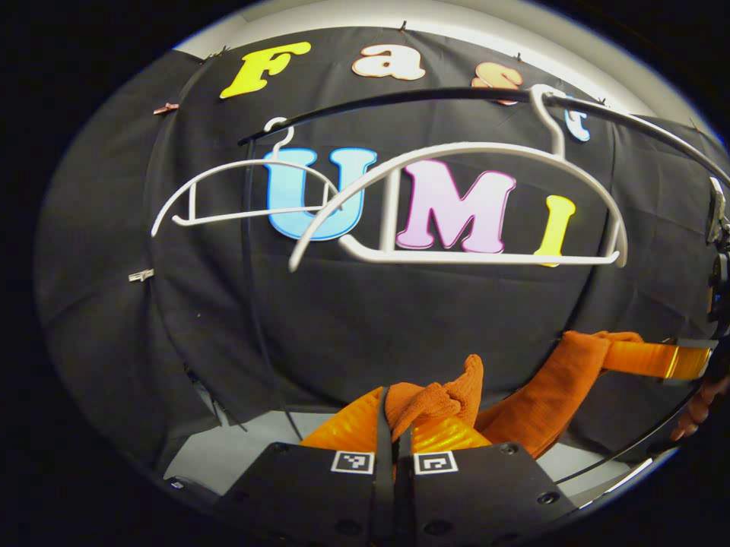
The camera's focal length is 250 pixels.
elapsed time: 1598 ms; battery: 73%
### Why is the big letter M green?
The letter M isn't green; it's a pinkish purple.

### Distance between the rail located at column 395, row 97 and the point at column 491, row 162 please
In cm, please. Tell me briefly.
Somewhere around 56.3 centimeters.

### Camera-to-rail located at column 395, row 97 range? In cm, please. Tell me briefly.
Depth: 19.5 centimeters.

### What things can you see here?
There are white hangers on a dark rail, colourful letters on a black cloth backdrop, some clips, an orange-brown cloth and a gripper with square black-and-white markers.

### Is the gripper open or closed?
It looks closed, holding orange-brown cloth.

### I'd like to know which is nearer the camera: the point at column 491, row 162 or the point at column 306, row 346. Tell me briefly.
That's the point at column 491, row 162.

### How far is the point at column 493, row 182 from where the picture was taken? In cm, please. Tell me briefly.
The depth is 61.5 centimeters.

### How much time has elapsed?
The elapsed time is 1598 ms.

